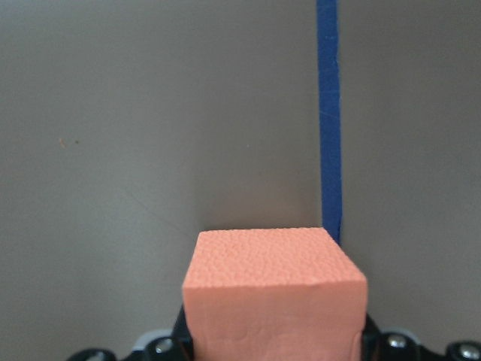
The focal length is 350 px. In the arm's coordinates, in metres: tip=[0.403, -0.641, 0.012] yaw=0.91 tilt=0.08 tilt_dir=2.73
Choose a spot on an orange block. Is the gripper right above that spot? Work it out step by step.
Orange block: at (271, 289)
Going straight down, the gripper lands at: (267, 306)
Gap right in the picture ≈ 0.000 m
Gap up in the picture ≈ 0.024 m
Picture right, in the arm's axes = (cos(yaw), sin(yaw)) = (cos(0.91), sin(0.91)) = (0.614, 0.790)
Picture up, in the arm's axes = (-sin(yaw), cos(yaw)) = (-0.790, 0.614)
Move = gap right * picture right + gap up * picture up = 0.000 * (0.614, 0.790) + 0.024 * (-0.790, 0.614) = (-0.019, 0.015) m
New position = tip + move = (0.403, -0.641) + (-0.019, 0.015) = (0.384, -0.626) m
Distance to move = sqrt((-0.019)^2 + 0.015^2) = 0.024 m
Lined up (within 0.02 m)? 0.024 >= 0.02, so no
